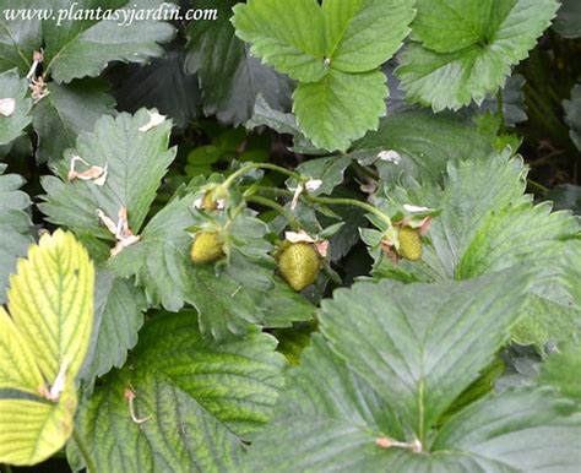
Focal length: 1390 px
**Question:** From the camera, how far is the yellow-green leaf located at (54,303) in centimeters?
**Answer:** 46.9 centimetres

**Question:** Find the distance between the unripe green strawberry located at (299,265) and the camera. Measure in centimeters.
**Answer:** 58.1 centimetres

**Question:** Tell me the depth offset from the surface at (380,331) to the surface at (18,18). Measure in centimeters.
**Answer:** 21.9 centimetres

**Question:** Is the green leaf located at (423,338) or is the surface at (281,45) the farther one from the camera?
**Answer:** The surface at (281,45)

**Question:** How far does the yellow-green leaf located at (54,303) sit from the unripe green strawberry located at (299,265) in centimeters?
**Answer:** 14.0 centimetres

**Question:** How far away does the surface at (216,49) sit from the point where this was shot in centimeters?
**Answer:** 73.7 centimetres

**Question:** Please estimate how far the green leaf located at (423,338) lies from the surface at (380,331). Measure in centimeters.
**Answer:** 1.5 centimetres

